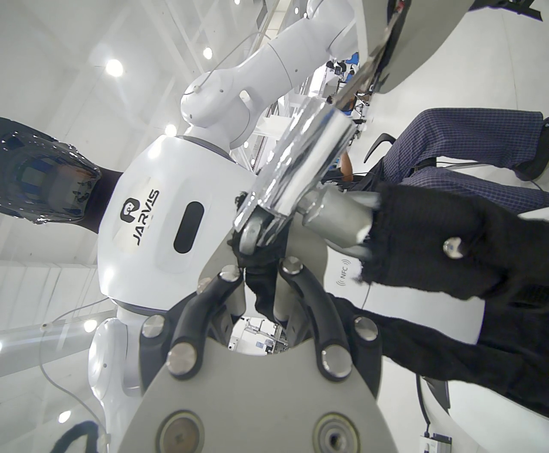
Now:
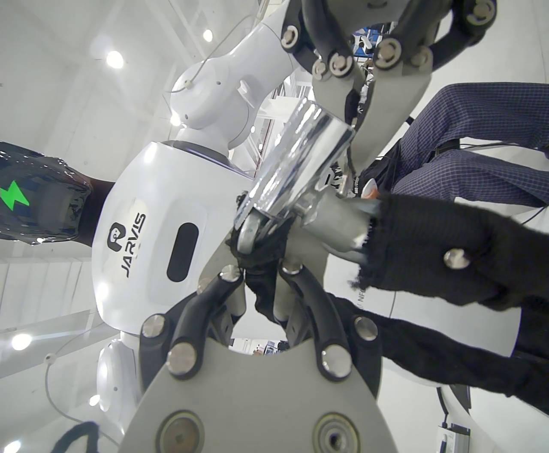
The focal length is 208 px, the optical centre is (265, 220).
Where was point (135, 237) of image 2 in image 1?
[149, 209]
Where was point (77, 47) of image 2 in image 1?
[78, 53]
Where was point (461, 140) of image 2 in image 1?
[438, 158]
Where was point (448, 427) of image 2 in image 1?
[430, 436]
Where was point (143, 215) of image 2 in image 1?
[157, 191]
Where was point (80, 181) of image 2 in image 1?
[91, 166]
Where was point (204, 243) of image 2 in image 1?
[208, 222]
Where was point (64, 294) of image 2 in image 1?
[39, 300]
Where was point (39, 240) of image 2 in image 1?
[42, 218]
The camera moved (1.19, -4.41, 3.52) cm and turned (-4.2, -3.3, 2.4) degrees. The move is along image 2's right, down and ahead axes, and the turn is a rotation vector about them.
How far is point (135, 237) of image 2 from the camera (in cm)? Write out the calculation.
Same point in image 1: (149, 209)
Lens distortion: small
Without the rotation = (149, 209) rotated by (4.2, 3.3, -2.4) degrees = (163, 199)
Disparity in y = 199 − 237 = -38 px
Pixels from centre = 199 − 220 = -21 px
Depth = (focal length × move down − pixels from centre × move ahead) ÷ disparity = (208 × (-4.41) − (-21) × 3.52) ÷ (-38) = (-917.28 − (-73.92)) ÷ (-38) = -843.36 ÷ (-38) = 22.2 cm
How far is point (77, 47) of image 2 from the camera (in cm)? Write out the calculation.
Same point in image 1: (78, 53)
Lens distortion: too large to triangulate
Depth ≈ 251.0 cm
